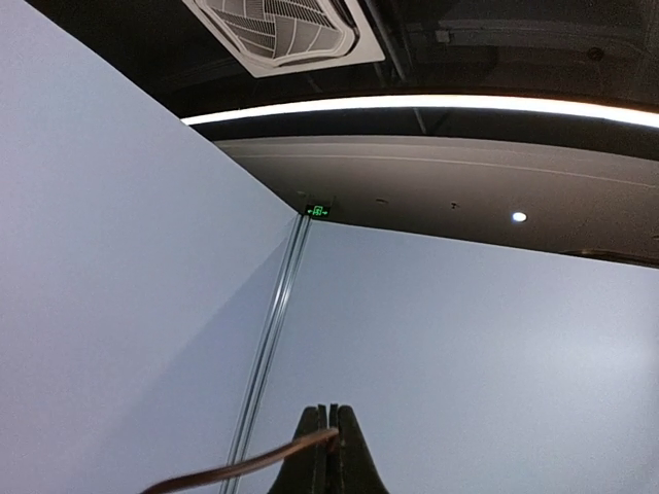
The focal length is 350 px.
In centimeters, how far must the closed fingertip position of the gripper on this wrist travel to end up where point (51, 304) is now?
48.0

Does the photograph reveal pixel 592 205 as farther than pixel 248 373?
Yes

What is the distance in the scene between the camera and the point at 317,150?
2785 mm

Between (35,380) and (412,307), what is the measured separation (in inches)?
27.81

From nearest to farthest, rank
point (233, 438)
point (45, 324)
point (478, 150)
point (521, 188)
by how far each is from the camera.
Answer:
point (45, 324), point (233, 438), point (478, 150), point (521, 188)

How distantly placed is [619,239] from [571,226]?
1.869 feet

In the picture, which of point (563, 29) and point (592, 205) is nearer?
point (563, 29)

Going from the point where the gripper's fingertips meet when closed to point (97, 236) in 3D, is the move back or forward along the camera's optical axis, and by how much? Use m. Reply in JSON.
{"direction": "forward", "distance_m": 0.344}

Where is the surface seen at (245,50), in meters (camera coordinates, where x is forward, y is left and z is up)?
(1.873, 0.487, 1.158)

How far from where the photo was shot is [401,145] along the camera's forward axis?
2.38 metres

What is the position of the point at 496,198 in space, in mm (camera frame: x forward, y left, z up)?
(2648, -1405, 365)

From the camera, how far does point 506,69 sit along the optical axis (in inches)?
82.89

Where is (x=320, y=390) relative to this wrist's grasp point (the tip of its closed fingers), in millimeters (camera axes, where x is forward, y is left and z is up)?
(651, 13, -282)

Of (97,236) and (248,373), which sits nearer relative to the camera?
(97,236)

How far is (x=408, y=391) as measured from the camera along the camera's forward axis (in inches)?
26.21

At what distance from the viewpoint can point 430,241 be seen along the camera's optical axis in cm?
75.4

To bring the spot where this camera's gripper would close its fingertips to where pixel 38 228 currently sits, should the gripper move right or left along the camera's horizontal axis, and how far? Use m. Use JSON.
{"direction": "left", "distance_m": 0.378}

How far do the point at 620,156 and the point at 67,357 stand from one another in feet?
8.73

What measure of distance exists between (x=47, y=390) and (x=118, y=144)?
38.3 centimetres

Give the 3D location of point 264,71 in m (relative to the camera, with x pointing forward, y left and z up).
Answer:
(2.043, 0.396, 1.092)

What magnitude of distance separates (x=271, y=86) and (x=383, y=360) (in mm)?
2634

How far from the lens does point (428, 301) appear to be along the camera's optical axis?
28.08 inches

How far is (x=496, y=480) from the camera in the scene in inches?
20.54

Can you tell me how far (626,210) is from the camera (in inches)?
81.35

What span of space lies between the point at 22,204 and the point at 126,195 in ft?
0.54

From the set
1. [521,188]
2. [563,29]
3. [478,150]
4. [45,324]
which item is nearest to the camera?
[45,324]

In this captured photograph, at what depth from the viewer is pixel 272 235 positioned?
808 mm
